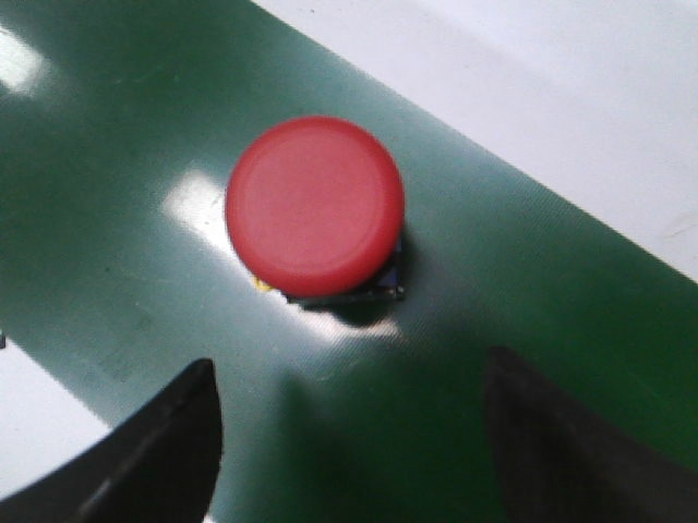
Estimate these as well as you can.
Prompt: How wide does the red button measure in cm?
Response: 3.7 centimeters

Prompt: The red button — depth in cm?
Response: 10.9 centimeters

